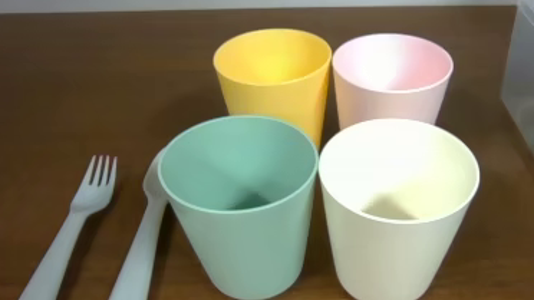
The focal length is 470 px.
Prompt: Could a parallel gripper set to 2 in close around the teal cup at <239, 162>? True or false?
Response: False.

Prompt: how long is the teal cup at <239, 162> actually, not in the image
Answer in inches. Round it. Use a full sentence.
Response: Judging from the image, the teal cup at <239, 162> is about 4 in long.

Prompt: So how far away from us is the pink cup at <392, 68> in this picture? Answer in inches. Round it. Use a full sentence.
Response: The distance between the camera and the pink cup at <392, 68> comes out to 13 in.

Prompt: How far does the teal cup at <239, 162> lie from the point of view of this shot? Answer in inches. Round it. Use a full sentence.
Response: The estimated depth of the teal cup at <239, 162> from the camera is 11 in.

